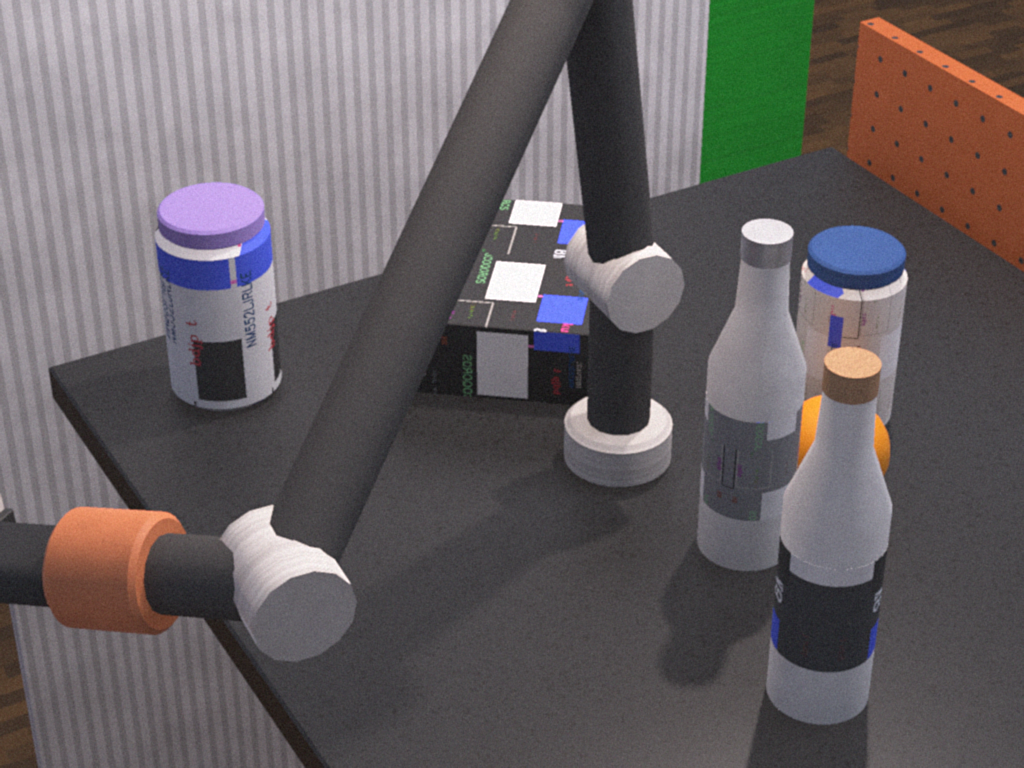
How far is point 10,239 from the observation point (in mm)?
1669

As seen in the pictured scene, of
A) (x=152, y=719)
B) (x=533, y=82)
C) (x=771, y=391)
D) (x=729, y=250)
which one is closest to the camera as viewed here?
(x=533, y=82)

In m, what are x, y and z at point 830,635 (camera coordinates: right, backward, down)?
(0.179, -1.140, 0.141)

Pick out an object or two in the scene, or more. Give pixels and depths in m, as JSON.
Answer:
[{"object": "bottle", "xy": [832, 554], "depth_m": 1.109}]

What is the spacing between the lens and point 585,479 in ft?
4.497

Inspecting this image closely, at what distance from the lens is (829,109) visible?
3773 millimetres

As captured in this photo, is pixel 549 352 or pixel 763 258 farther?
pixel 549 352

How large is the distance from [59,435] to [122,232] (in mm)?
199

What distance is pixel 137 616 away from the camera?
104.8 cm

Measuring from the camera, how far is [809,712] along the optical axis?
1.174 meters

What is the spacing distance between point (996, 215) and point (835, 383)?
0.650 m

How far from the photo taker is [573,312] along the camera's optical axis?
56.71 inches

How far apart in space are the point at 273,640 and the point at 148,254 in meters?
0.785

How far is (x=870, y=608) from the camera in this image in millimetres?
1140

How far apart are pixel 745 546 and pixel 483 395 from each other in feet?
0.852

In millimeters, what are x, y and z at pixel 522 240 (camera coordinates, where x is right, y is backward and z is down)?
(8, -1527, -108)

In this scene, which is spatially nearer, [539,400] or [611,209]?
[611,209]

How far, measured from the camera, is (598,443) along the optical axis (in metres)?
1.353
